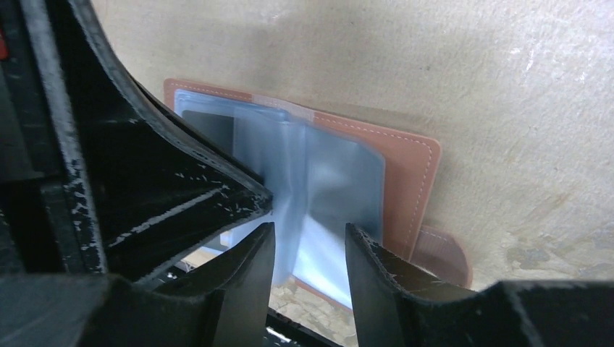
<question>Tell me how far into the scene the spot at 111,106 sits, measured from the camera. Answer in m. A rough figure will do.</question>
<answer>Approx. 0.09m</answer>
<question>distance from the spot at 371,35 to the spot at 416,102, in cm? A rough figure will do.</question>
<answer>Approx. 4cm</answer>
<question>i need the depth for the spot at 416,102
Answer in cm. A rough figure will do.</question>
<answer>Approx. 14cm</answer>
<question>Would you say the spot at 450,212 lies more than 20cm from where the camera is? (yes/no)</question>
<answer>No</answer>
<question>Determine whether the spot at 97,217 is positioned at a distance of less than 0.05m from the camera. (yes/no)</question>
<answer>No</answer>
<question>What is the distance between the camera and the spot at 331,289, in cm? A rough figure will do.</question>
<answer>Approx. 18cm</answer>
